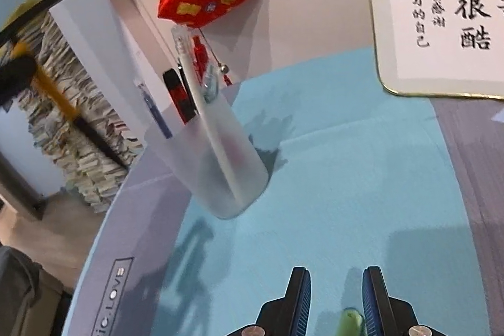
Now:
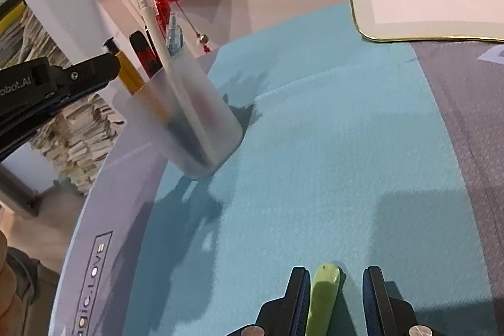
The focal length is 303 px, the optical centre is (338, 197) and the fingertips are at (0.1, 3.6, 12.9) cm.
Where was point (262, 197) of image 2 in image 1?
[286, 242]
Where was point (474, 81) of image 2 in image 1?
[487, 142]
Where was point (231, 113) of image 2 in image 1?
[257, 155]
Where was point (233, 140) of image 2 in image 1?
[259, 184]
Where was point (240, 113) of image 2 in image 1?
[266, 156]
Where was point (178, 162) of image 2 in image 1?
[203, 199]
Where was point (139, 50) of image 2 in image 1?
[171, 88]
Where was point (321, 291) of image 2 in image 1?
[344, 331]
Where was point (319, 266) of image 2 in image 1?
[343, 310]
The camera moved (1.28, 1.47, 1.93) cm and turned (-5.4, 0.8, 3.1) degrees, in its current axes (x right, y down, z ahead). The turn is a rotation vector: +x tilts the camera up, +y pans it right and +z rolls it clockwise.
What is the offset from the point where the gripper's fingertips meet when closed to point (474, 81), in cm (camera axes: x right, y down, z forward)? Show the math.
Same point in image 1: (487, 142)
Lens distortion: too large to triangulate
Depth by eye ≈ 19.6 cm
Right of the camera ≈ 10.1 cm
Down from the camera ≈ -8.6 cm
Offset = (right, down, depth) - fingertips = (10.1, -8.6, 19.6) - (0.1, 3.6, 12.9) = (10.0, -12.2, 6.7) cm
Between the fingers? no
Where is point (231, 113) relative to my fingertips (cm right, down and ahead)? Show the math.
Same point in image 1: (257, 155)
Lens distortion: too large to triangulate
Depth by eye ≈ 23.3 cm
Right of the camera ≈ -8.9 cm
Down from the camera ≈ -7.0 cm
Offset = (right, down, depth) - fingertips = (-8.9, -7.0, 23.3) - (0.1, 3.6, 12.9) = (-9.0, -10.6, 10.4) cm
Between the fingers? no
